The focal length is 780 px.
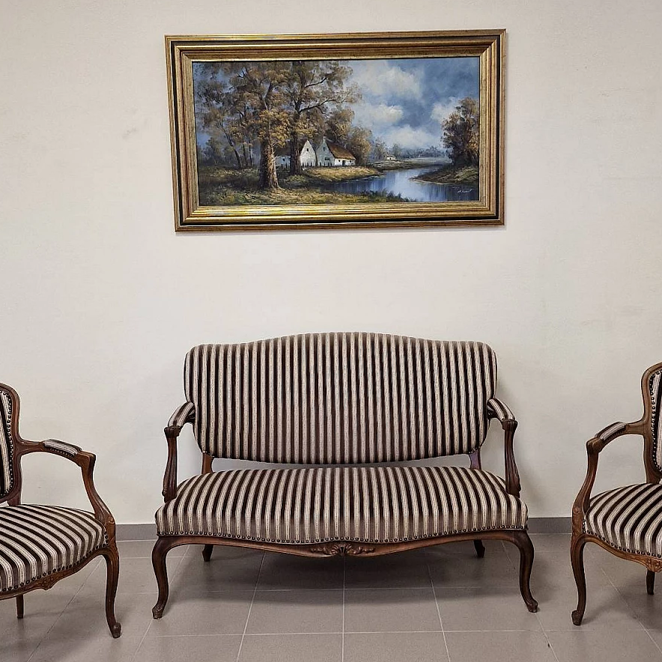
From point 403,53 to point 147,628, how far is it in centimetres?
291

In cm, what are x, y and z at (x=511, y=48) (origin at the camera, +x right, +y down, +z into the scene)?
(90, -141, 385)

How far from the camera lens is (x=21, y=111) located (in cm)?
392

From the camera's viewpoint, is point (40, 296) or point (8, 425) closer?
point (8, 425)

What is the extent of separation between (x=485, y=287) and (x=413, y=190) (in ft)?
2.04

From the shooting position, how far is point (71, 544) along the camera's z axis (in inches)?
118

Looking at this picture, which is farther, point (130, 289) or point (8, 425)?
point (130, 289)

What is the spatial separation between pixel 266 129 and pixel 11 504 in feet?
6.99

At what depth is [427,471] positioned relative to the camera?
3615 millimetres

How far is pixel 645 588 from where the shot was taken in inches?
137

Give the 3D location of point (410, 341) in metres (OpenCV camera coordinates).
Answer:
(0.39, 0.05, 3.87)

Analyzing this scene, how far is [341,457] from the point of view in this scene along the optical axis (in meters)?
3.78

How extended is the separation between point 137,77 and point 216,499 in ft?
6.97

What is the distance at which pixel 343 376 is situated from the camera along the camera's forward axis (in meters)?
3.81

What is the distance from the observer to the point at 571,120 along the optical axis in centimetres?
389

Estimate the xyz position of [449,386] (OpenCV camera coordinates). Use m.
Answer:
(0.57, 0.27, 3.78)

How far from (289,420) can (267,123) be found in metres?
1.50

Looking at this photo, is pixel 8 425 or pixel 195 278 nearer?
pixel 8 425

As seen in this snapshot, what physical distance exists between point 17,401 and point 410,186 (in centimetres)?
212

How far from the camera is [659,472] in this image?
11.4ft

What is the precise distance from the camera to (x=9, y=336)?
4070 mm
